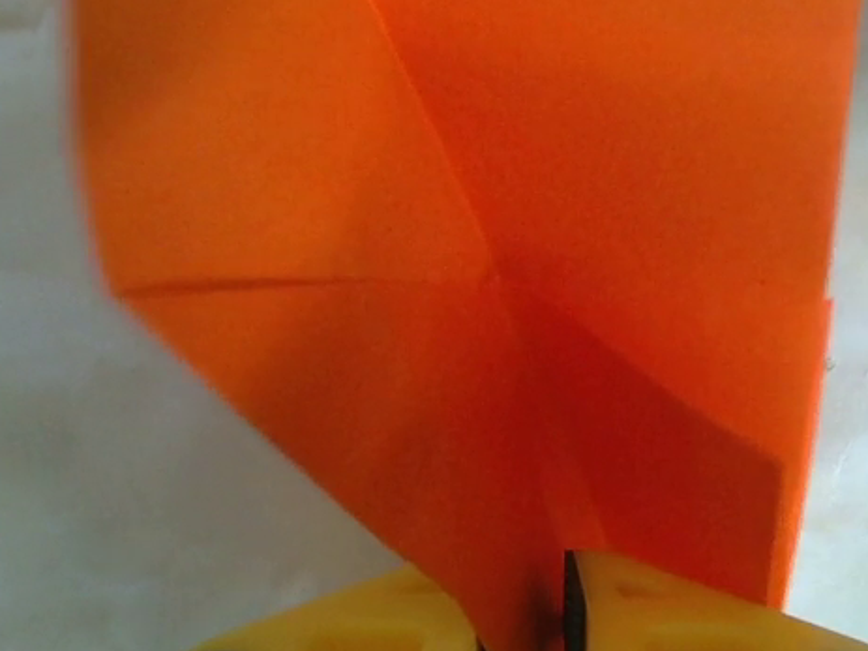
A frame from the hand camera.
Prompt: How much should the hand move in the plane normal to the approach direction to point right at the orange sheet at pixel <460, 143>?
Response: 1.0 centimeters to the left, then 5.1 centimeters up

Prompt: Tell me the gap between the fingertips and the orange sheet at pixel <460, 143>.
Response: roughly 5.6 centimeters

